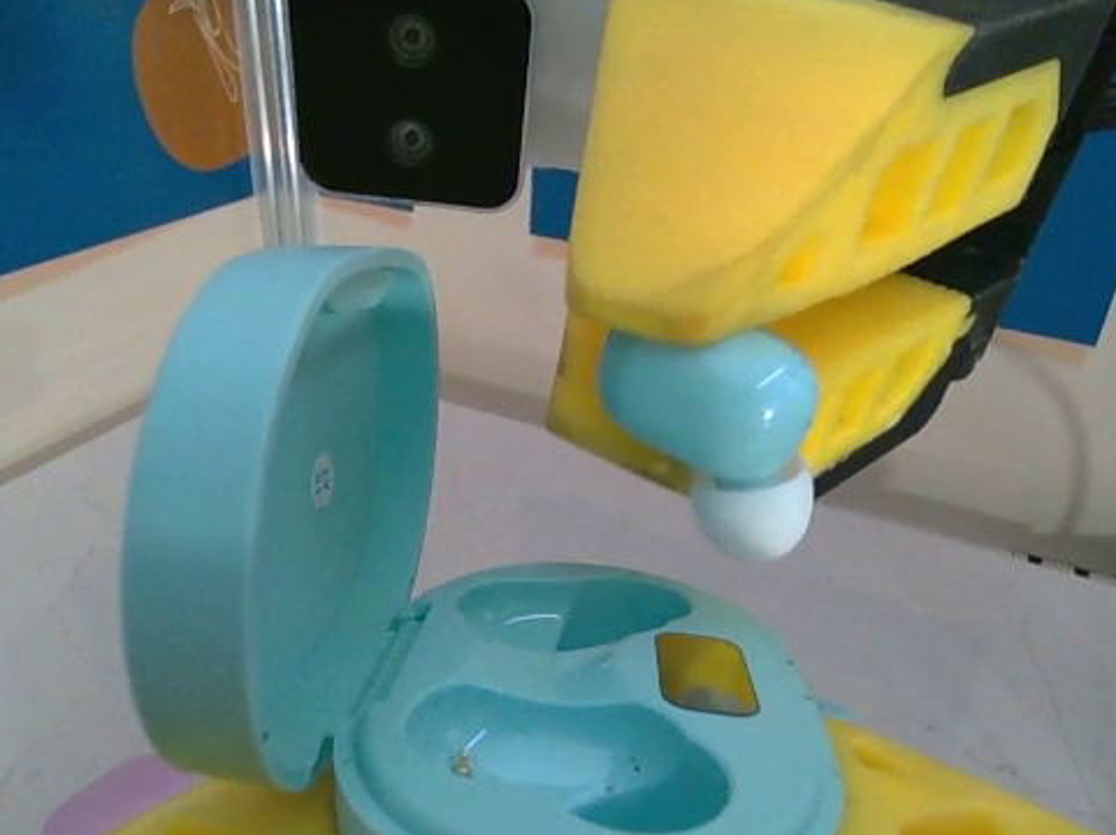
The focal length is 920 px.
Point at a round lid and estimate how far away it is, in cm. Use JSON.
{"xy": [321, 532], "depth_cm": 7.8}
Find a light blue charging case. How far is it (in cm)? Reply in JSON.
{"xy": [583, 764], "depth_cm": 7.2}
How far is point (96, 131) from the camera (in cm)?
63.9
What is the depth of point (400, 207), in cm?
80.7
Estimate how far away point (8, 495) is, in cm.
59.6
